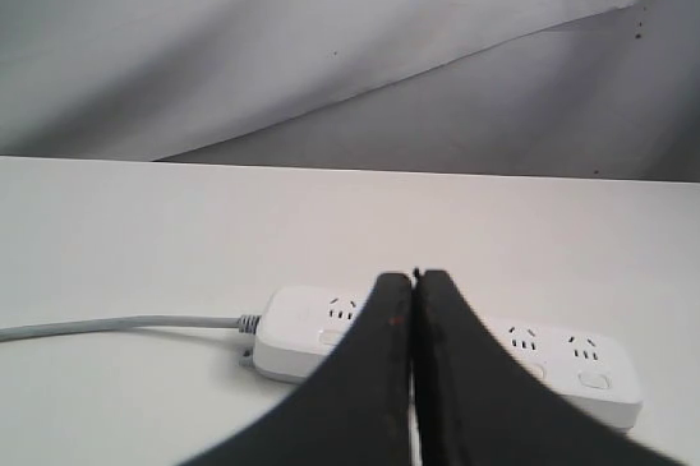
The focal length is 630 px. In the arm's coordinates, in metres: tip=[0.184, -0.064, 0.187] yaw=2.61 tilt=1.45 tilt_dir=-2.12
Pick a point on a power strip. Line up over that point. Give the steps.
Power strip: at (575, 373)
Going straight down, the gripper lands: below the image
Gap right in the image ≈ 0.144 m
Gap up in the image ≈ 0.205 m
Image right, in the arm's axes = (cos(yaw), sin(yaw)) = (cos(2.61), sin(2.61)) = (-0.862, 0.507)
Image up, in the arm's axes = (-sin(yaw), cos(yaw)) = (-0.507, -0.862)
Move = gap right * image right + gap up * image up = 0.144 * (-0.862, 0.507) + 0.205 * (-0.507, -0.862) = (-0.228, -0.104) m
Goal = tip + move = (0.184, -0.064) + (-0.228, -0.104) = (-0.044, -0.168) m
Distance to move = sqrt((-0.228)^2 + (-0.104)^2) = 0.251 m
Lined up already (within 0.02 m)? 0.251 >= 0.02, so no
